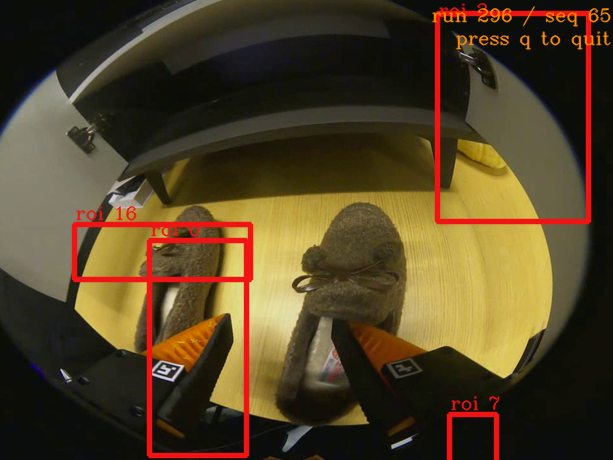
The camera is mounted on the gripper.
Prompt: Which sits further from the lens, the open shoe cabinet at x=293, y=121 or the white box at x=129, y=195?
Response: the white box

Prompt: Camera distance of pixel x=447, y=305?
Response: ~15.5cm

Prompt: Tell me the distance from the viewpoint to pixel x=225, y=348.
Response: ~11.0cm

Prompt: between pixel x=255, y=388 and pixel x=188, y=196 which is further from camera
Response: pixel x=188, y=196

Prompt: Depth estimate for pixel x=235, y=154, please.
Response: ~33.7cm

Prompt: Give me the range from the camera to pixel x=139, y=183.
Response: ~31.7cm

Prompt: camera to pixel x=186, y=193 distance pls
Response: ~30.4cm

